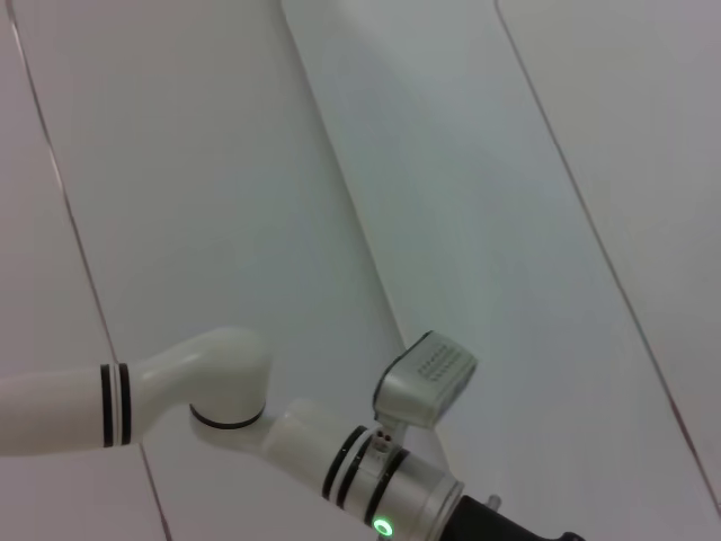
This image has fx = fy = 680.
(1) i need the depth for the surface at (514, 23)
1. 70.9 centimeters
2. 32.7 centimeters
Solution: 1
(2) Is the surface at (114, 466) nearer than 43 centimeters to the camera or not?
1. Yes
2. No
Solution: 2
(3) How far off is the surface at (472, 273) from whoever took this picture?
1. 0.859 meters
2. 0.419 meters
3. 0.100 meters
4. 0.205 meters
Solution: 1
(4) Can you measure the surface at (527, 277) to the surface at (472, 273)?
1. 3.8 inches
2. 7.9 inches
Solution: 1
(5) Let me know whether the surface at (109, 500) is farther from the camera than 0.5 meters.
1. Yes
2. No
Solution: 1
